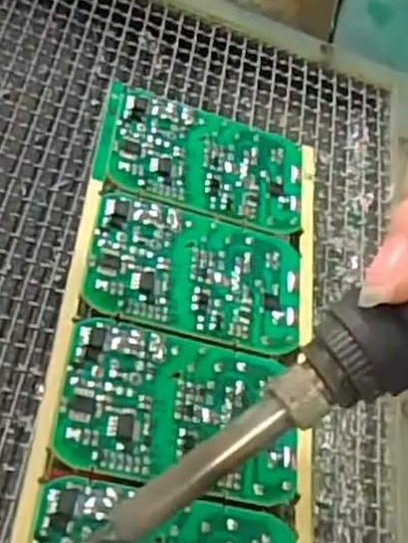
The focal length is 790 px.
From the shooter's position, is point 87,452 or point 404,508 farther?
point 404,508

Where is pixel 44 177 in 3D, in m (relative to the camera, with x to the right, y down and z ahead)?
(-0.049, -0.029, 0.241)

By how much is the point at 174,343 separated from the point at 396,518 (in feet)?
0.263

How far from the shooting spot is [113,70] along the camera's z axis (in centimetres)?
27.2

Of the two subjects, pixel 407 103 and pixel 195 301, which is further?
pixel 407 103

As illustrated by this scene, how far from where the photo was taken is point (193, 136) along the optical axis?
0.786 ft

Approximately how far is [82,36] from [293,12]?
0.091m

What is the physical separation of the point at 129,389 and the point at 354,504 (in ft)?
0.245

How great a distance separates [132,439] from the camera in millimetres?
186

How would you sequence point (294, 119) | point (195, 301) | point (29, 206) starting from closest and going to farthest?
point (195, 301), point (29, 206), point (294, 119)

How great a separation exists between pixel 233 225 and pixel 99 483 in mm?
85

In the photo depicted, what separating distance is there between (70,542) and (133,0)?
19.9 cm

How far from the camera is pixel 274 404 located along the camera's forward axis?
0.543ft

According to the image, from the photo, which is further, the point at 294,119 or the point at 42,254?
the point at 294,119

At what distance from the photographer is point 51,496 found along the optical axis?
0.173m

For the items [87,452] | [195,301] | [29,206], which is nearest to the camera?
[87,452]

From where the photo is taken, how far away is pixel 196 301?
213mm

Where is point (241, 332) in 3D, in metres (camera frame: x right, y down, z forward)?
(0.010, 0.016, 0.212)

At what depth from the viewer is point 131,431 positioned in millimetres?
187

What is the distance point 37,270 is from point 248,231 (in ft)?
0.202

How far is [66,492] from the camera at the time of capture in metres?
0.174

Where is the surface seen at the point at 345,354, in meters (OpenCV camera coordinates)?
(0.029, 0.017, 0.160)

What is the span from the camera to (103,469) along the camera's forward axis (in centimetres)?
18.1
